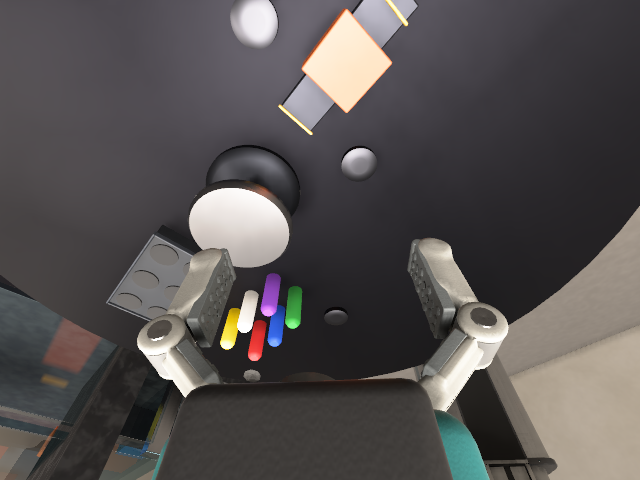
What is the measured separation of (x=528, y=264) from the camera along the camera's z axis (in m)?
0.575

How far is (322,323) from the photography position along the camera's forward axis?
686mm

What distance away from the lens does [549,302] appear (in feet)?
5.934

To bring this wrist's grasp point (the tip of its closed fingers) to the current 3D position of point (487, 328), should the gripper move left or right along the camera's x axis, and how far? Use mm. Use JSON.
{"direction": "right", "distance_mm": 45}

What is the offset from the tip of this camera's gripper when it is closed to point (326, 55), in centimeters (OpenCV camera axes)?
(0.7, -20.1, 19.6)

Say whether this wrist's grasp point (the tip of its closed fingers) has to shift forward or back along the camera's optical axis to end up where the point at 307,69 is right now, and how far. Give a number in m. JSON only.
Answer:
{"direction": "forward", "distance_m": 0.204}

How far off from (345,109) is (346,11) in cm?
9.1

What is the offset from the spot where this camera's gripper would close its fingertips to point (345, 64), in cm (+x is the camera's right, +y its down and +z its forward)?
(2.7, -19.4, 20.1)

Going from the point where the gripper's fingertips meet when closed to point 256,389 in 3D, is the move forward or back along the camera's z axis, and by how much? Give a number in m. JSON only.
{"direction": "back", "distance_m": 0.082}

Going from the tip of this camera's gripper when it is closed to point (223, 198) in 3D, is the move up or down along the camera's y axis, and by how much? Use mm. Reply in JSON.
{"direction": "up", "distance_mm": 56}

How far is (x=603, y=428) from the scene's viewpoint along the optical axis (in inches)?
71.87

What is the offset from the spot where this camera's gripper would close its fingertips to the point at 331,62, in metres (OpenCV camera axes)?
(0.012, -0.196, 0.200)

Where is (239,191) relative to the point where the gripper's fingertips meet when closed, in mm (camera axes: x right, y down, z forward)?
(-94, -63, 230)

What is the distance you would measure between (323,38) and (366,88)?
2.64 inches

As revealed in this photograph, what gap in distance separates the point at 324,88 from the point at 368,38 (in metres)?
0.064

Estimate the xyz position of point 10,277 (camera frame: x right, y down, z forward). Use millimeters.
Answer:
(-609, 74, 591)

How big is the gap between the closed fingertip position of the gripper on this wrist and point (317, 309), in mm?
555

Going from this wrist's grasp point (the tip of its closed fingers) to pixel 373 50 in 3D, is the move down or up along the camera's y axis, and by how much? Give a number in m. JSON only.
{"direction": "up", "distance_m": 0.204}

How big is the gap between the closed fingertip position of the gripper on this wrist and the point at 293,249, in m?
0.432

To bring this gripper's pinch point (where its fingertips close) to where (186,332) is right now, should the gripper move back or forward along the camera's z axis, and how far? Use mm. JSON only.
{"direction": "back", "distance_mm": 31}
